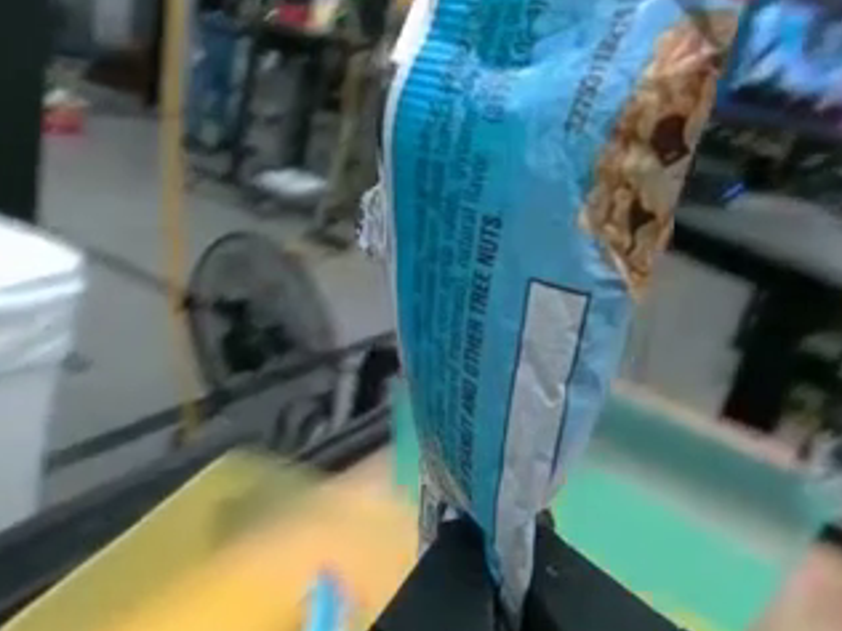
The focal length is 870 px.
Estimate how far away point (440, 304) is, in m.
0.090
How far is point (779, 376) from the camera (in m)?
1.053
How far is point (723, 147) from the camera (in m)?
1.183
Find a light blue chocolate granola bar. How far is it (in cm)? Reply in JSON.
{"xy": [544, 206], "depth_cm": 8.2}
